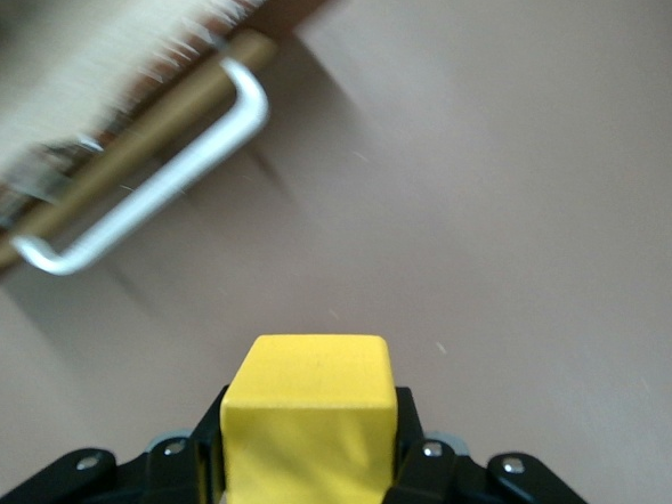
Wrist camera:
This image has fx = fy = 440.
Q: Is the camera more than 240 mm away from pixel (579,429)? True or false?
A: true
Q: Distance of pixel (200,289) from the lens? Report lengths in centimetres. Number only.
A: 41
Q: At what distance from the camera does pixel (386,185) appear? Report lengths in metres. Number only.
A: 0.39
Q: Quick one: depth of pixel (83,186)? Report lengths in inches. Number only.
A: 9
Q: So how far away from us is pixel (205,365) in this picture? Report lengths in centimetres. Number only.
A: 41
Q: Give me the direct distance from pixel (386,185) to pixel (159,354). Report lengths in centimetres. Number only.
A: 26
